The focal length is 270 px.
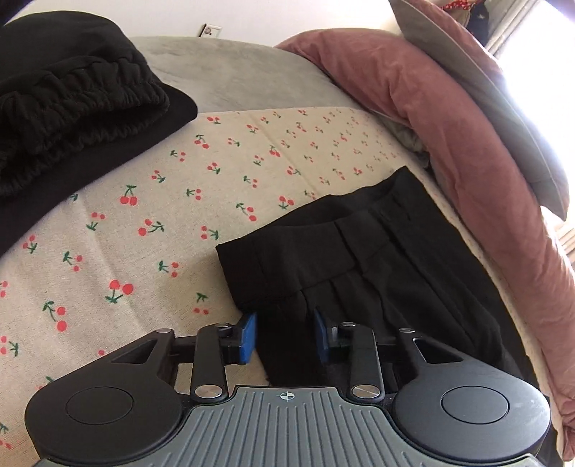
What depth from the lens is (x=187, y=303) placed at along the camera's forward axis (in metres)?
0.14

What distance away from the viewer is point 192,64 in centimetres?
26.1

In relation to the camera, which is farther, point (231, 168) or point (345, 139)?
point (345, 139)

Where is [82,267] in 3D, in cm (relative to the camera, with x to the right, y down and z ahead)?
(-11.0, 1.1, 11.3)

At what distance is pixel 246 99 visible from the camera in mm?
275

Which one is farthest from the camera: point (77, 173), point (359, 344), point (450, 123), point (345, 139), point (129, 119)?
point (450, 123)

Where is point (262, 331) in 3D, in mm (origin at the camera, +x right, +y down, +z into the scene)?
(-14, 46, 141)

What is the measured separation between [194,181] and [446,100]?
1.544ft

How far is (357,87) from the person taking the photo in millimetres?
448

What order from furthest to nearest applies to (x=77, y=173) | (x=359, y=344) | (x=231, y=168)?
(x=231, y=168), (x=77, y=173), (x=359, y=344)

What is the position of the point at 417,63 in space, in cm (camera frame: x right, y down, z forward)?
(26.1, -37.2, 39.6)

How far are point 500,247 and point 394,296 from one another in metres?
0.38

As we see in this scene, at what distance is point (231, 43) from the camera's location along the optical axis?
337 mm

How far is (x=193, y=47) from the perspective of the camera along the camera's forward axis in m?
0.28

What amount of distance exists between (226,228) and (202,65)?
0.25 meters

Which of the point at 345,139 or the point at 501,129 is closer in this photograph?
the point at 345,139

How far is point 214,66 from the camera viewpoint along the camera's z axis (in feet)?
0.92

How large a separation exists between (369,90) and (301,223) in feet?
1.30

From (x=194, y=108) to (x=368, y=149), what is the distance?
264 millimetres

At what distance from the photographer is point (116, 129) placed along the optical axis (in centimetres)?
13.5

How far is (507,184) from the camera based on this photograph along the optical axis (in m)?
0.36

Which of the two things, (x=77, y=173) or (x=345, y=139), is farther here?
(x=345, y=139)

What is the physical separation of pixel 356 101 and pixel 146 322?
0.53 meters
